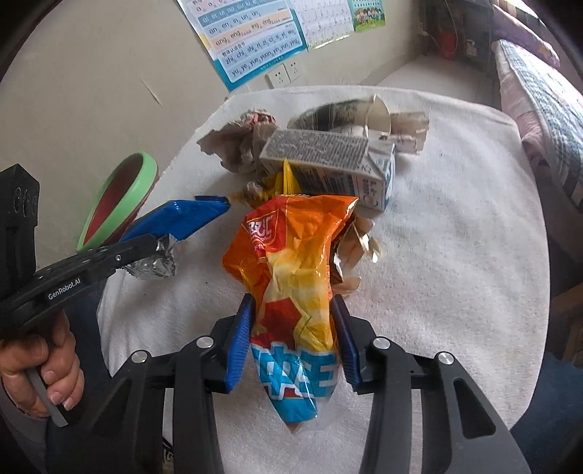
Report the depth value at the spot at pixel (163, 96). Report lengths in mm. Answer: 419
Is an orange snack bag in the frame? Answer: yes
